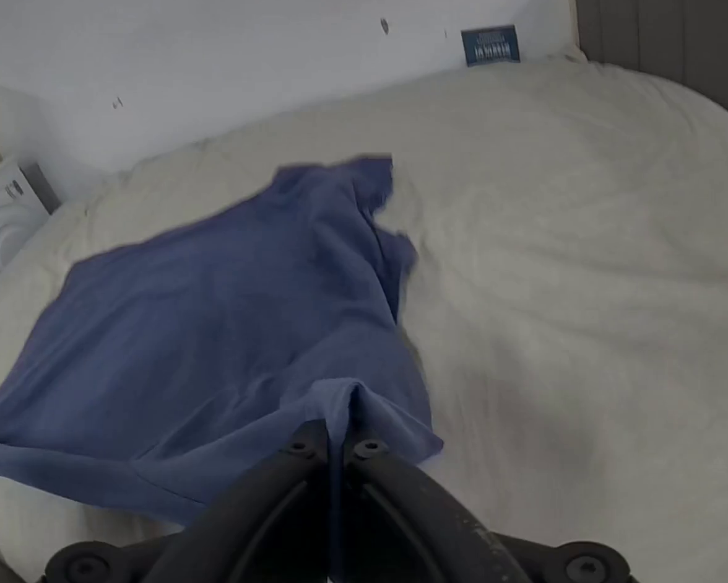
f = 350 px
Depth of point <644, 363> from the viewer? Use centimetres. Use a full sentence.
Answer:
The distance from the camera to point <644, 363> is 20.0 cm.
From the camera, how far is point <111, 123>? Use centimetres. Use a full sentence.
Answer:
Relative to the camera, point <111, 123> sits at a depth of 100.4 cm.
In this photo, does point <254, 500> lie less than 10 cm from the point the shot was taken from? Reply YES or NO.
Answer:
YES
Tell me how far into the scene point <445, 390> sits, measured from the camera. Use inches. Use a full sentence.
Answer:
The camera is separated from point <445, 390> by 9.4 in.
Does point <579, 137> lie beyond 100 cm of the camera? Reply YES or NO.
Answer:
NO
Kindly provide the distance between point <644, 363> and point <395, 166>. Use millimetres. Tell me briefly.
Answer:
Straight-line distance, point <644, 363> to point <395, 166>: 394 mm.
